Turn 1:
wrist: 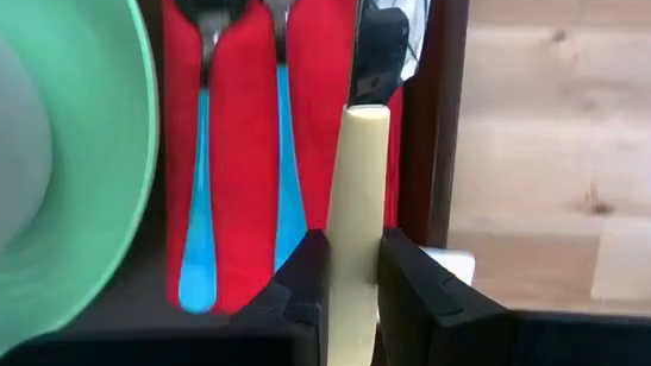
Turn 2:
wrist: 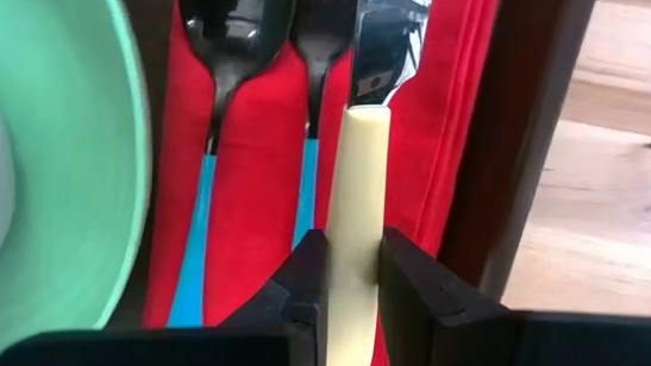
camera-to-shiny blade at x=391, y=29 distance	10 cm
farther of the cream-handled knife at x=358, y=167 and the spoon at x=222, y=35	the spoon
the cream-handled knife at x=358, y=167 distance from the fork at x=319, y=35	7 cm
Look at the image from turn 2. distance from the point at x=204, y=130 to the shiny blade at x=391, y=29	9 cm
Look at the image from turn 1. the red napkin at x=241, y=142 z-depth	19 cm
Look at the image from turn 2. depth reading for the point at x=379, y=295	9 cm
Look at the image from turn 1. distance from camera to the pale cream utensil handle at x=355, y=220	10 cm
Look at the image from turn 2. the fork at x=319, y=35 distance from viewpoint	14 cm
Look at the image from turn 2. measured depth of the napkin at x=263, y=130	15 cm
